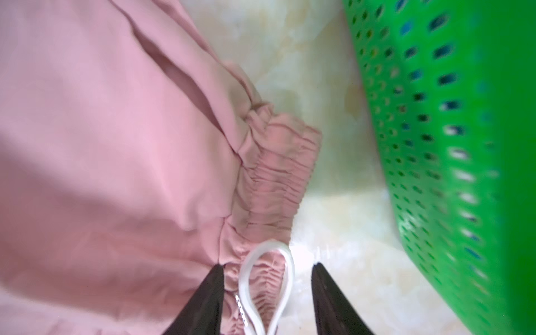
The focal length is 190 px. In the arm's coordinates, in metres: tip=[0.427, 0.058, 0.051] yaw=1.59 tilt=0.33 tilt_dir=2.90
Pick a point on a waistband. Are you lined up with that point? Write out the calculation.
Waistband: at (275, 179)
Going straight down, the gripper lands at: (262, 258)
Gap right in the image ≈ 0.009 m
Gap up in the image ≈ 0.041 m
Image right, in the arm's axes = (cos(yaw), sin(yaw)) = (cos(1.59), sin(1.59)) = (-0.019, 1.000)
Image up, in the arm's axes = (-sin(yaw), cos(yaw)) = (-1.000, -0.019)
Move = gap right × image right + gap up × image up = 0.009 × (-0.019, 1.000) + 0.041 × (-1.000, -0.019) = (-0.041, 0.008) m
Target = tip + move = (0.427, 0.058) + (-0.041, 0.008) = (0.386, 0.066) m
Distance to move = √((-0.041)² + 0.008²) = 0.042 m
Lined up (within 0.02 m)? 0.042 ≥ 0.02, so no
